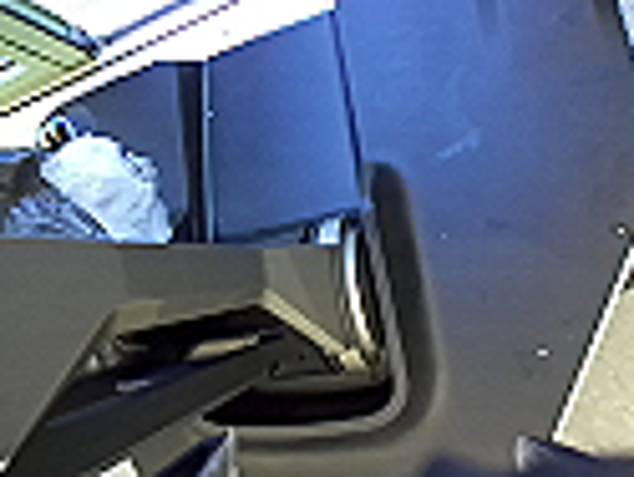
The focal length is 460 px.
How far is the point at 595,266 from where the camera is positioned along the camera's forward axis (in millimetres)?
342

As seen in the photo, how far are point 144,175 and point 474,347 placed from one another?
0.320 meters

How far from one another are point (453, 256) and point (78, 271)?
0.963 feet

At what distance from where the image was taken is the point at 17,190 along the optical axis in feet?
1.202

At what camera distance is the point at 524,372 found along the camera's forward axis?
0.348m

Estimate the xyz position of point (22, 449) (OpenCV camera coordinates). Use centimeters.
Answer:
(-9.1, 6.5, 14.1)

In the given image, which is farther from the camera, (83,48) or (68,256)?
(83,48)

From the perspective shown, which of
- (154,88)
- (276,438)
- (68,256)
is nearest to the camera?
(68,256)

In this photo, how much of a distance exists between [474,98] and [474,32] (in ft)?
0.195

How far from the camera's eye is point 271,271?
0.920ft

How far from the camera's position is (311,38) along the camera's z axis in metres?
0.496

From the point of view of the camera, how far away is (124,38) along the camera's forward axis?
825mm

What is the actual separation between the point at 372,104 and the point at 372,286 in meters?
0.170

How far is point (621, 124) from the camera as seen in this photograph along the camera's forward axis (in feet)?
1.159

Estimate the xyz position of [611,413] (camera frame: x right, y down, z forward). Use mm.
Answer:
(389, 232, 609)

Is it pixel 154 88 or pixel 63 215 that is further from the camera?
pixel 154 88

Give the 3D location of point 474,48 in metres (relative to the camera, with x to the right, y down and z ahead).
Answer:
(0.136, -0.164, 0.397)

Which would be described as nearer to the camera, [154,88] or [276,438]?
[276,438]

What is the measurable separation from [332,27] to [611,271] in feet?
1.156

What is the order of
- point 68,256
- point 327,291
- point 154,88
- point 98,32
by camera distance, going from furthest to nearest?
point 98,32 > point 154,88 > point 327,291 > point 68,256

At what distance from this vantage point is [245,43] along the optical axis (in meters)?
0.529

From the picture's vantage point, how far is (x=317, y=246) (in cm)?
33.1

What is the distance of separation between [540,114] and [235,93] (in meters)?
0.315
